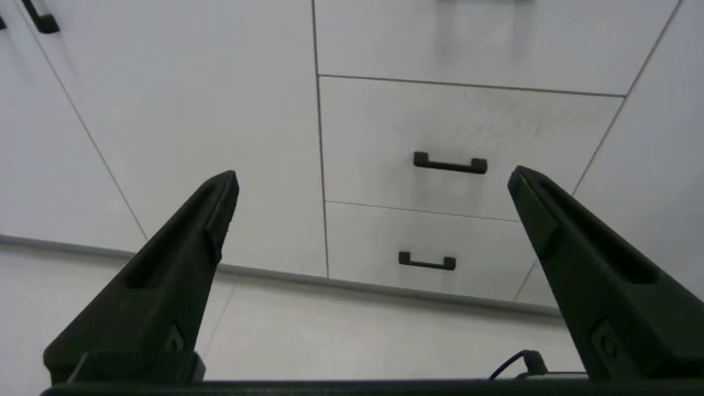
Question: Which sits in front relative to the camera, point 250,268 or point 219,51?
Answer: Point 219,51 is nearer.

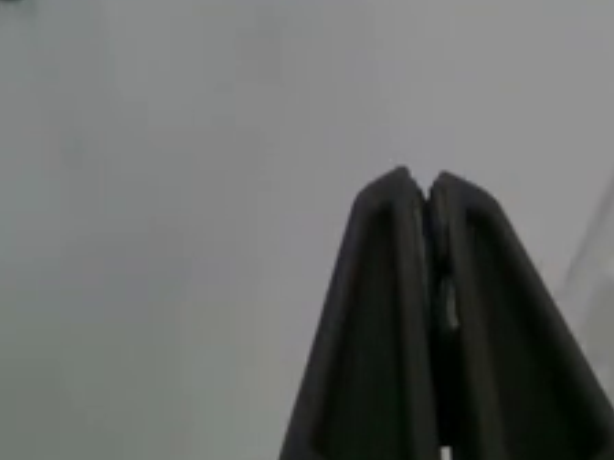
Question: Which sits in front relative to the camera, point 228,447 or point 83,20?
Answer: Point 83,20 is nearer.

